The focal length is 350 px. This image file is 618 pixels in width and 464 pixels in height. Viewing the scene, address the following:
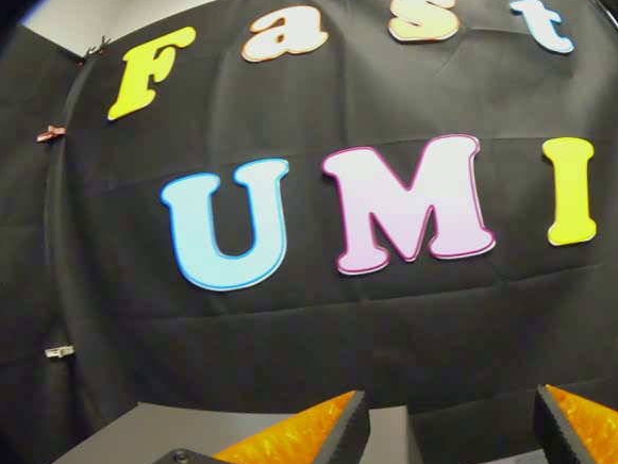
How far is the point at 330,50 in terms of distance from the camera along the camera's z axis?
78.5 centimetres

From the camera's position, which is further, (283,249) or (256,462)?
(283,249)

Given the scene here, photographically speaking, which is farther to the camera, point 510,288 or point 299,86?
point 299,86

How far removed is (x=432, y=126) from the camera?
71.8cm

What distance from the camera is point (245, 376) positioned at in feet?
2.377

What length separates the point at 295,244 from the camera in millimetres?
736

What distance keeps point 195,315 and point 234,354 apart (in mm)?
133

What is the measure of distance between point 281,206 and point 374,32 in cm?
56.7

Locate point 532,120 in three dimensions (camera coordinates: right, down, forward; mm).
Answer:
(503, -325, 672)

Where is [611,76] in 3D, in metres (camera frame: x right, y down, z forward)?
(0.783, -0.559, 0.621)

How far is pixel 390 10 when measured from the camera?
30.59 inches

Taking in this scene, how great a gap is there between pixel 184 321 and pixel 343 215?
462mm

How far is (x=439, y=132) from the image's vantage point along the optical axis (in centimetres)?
71.2

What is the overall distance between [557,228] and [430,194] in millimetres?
308

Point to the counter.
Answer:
(121, 447)

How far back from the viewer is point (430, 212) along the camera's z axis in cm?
69.1

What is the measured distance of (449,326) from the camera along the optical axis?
0.651m

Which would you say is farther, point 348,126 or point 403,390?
point 348,126
